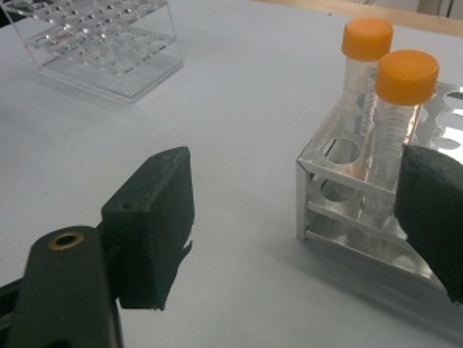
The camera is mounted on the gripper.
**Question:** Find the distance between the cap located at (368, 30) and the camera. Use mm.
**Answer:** 142 millimeters

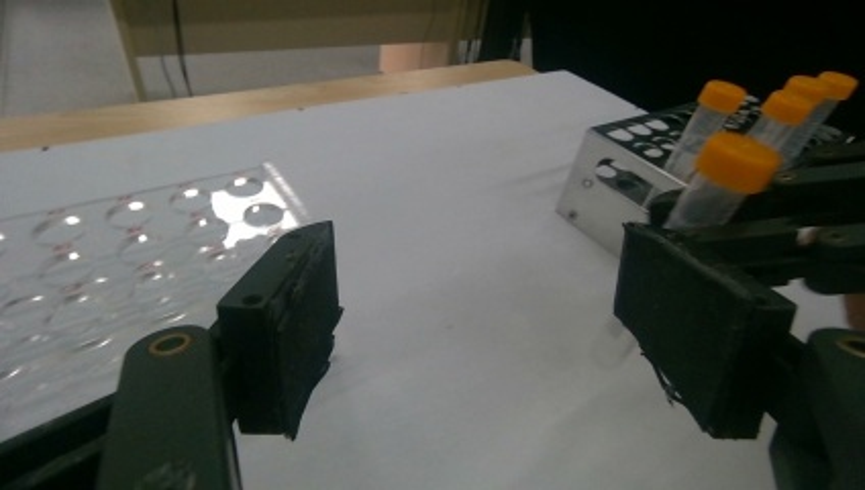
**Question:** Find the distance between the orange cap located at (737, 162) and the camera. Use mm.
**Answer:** 131 millimeters

